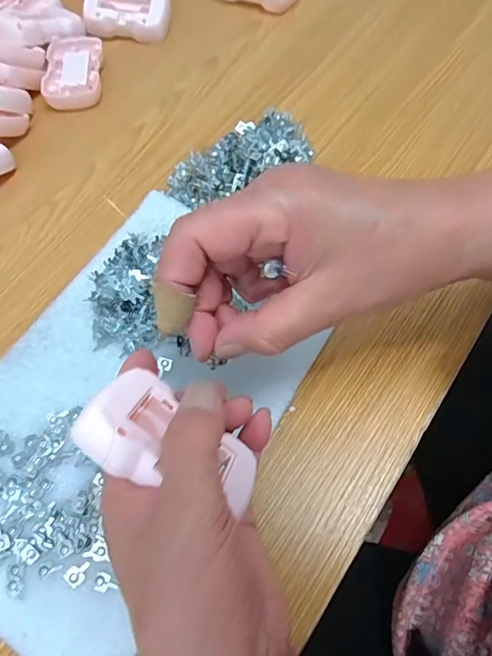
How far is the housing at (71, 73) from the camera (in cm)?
43.3
